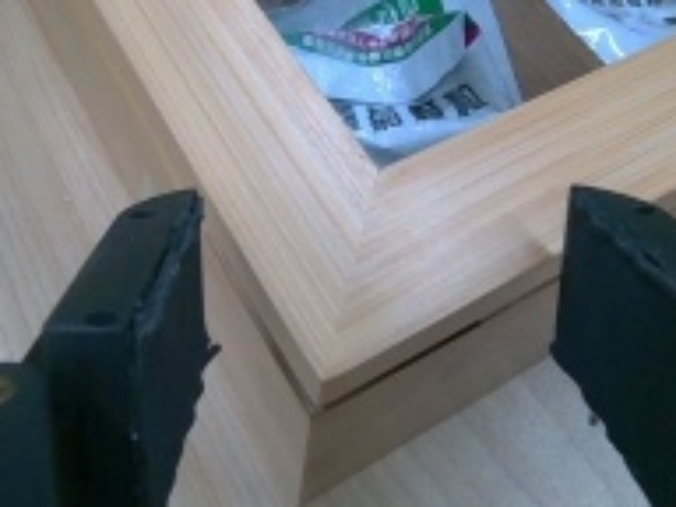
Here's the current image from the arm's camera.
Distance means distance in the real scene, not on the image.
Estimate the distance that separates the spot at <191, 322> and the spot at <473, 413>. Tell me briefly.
approx 11.9 centimetres
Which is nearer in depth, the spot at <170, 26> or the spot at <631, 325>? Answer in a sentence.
It's the spot at <631, 325>.
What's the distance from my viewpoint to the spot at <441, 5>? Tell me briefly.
Depth: 15.6 centimetres.
